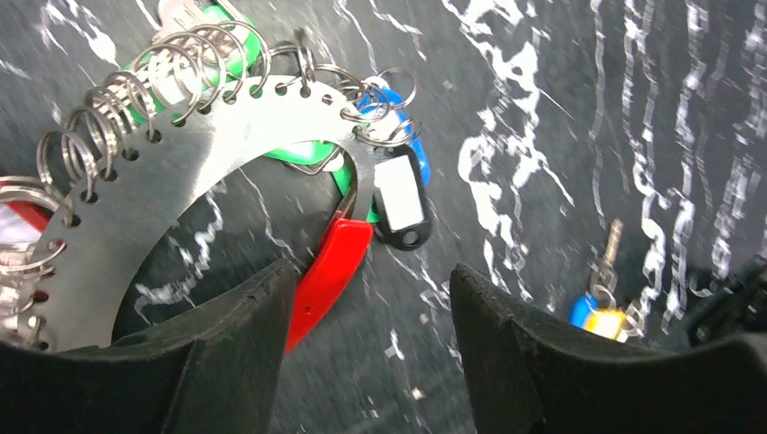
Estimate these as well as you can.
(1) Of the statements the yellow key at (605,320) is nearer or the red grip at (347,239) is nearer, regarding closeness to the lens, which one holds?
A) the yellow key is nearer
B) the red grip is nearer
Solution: B
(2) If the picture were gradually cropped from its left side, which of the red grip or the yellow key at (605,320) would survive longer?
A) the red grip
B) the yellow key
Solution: B
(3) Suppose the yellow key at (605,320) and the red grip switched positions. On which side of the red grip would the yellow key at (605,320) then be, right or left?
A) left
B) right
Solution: A
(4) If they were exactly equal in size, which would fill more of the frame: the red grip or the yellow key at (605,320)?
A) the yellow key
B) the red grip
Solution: B
